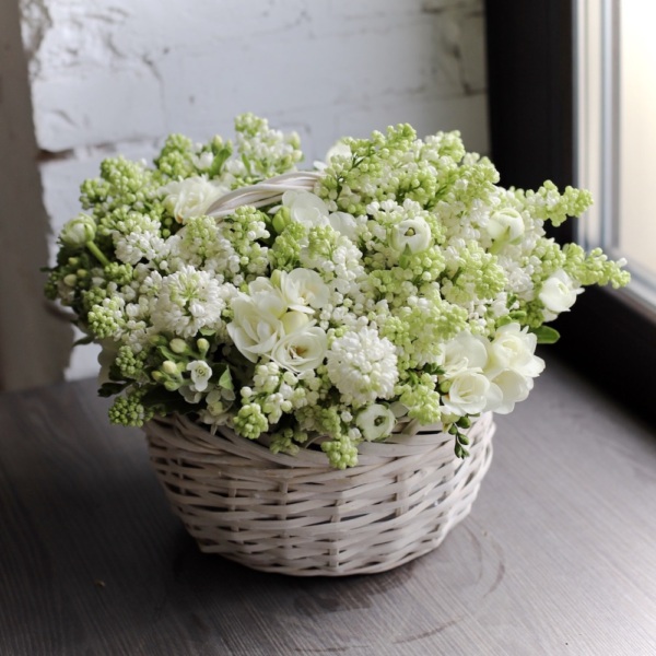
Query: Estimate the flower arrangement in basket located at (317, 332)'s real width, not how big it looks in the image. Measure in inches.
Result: 16.0 inches
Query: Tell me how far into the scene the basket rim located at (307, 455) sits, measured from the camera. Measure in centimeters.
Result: 104.6 centimeters
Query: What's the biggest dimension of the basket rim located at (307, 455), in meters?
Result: 0.239 meters
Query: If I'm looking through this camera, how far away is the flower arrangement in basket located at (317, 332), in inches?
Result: 40.6 inches
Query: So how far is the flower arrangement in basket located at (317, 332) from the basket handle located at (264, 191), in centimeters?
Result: 13.6 centimeters
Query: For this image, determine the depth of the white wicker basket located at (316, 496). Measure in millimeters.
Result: 1068 millimeters
